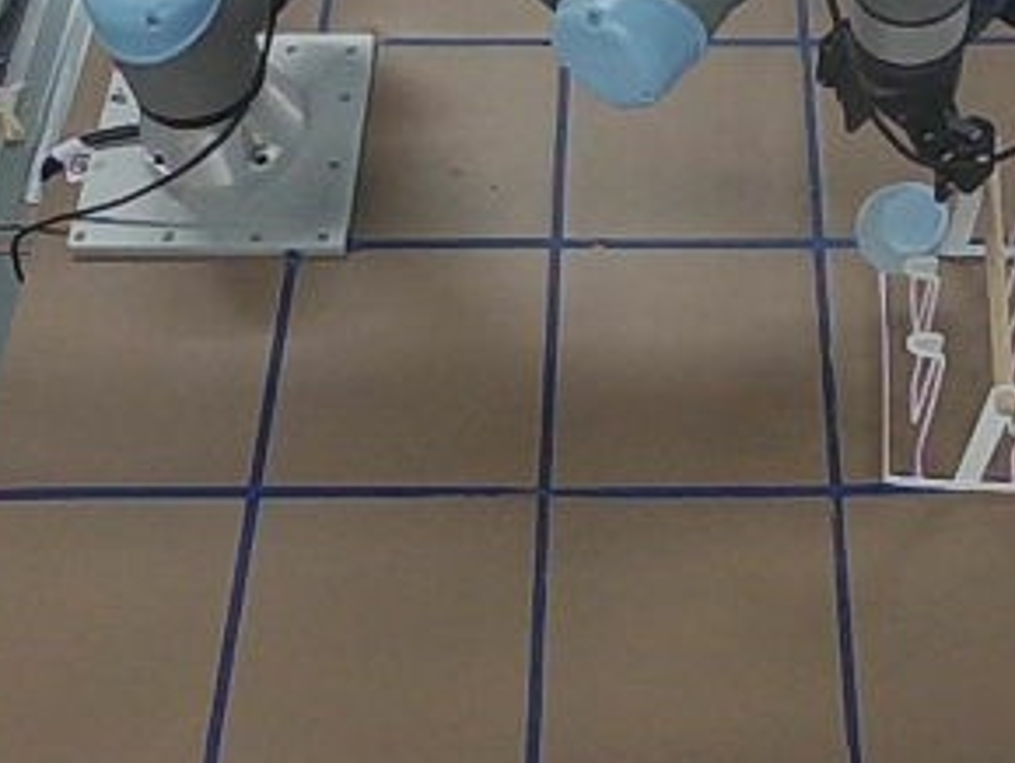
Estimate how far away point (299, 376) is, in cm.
111.6
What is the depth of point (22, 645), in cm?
100.1
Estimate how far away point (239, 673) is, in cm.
98.8
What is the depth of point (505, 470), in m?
1.07
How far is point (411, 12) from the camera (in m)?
1.31
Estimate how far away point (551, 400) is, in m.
1.10
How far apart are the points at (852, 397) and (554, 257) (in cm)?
29.7
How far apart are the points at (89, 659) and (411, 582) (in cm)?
25.0
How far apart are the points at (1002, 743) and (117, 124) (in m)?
0.96
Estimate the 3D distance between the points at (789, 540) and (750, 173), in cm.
36.3
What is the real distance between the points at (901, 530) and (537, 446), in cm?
30.8
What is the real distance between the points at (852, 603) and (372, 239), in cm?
53.8
